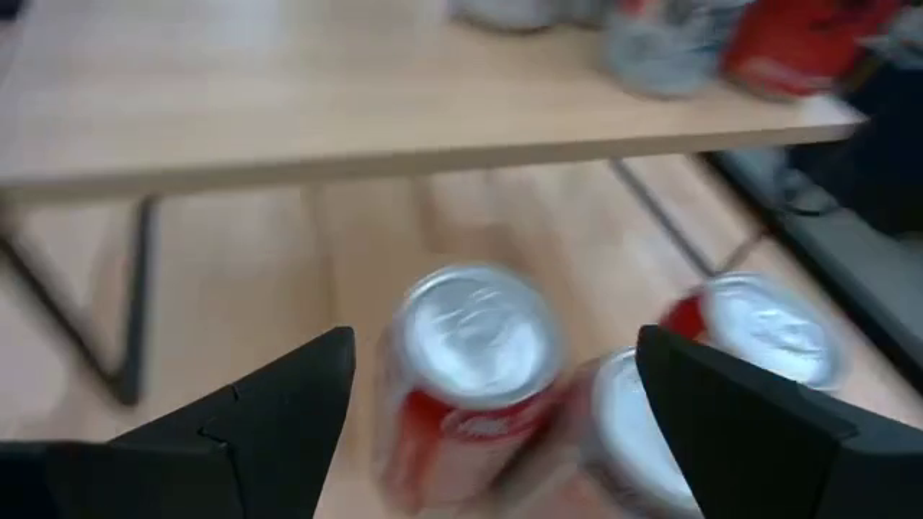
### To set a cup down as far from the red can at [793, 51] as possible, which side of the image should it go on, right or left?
left

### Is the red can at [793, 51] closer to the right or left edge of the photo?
right

